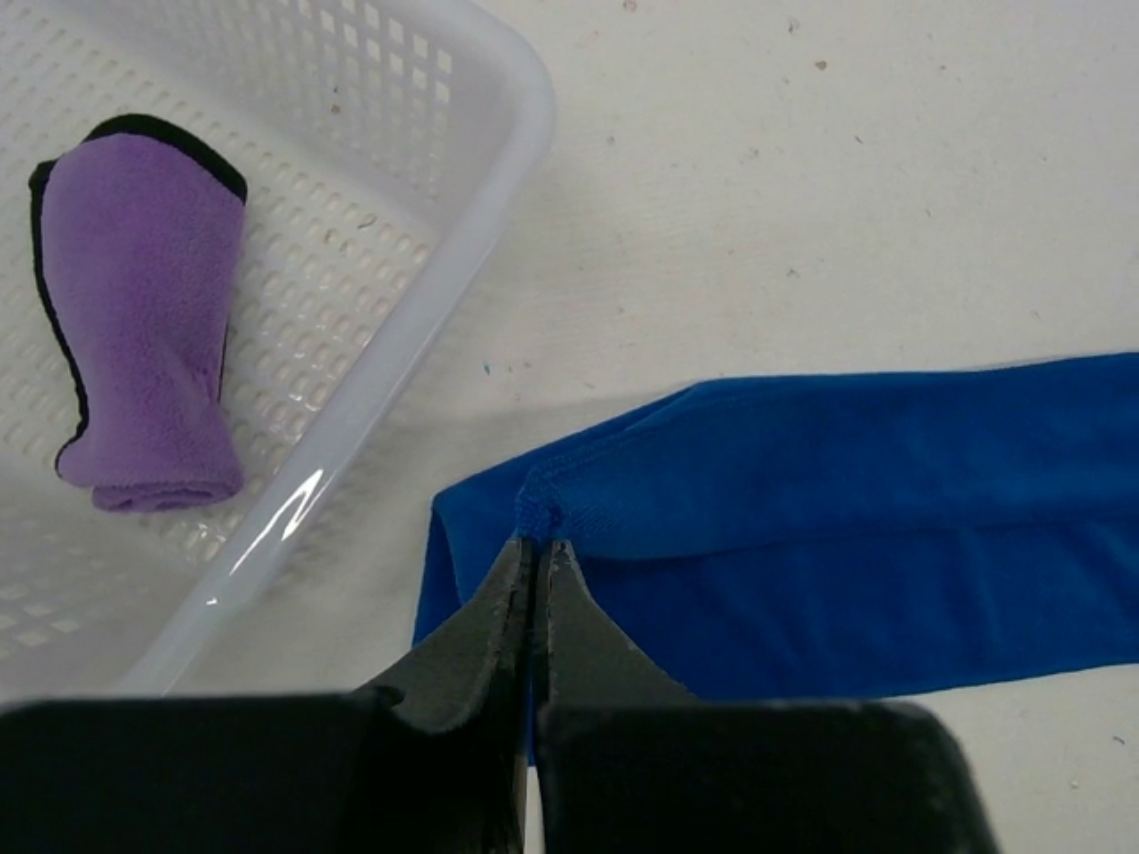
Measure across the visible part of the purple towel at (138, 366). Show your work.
Real size ~ 14.9 cm
Edge pixels: (138, 116), (138, 511)
Apparent size = 511 - 116 = 395 px
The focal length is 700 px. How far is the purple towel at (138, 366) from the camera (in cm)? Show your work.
Depth = focal length * real size / apparent size = 700 * 14.9 / 395 = 26.4 cm
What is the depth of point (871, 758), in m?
0.032
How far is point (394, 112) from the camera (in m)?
0.279
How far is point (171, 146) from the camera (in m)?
0.264
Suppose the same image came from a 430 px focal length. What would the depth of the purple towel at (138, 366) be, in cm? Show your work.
Depth = focal length * real size / apparent size = 430 * 14.9 / 395 = 16.2 cm
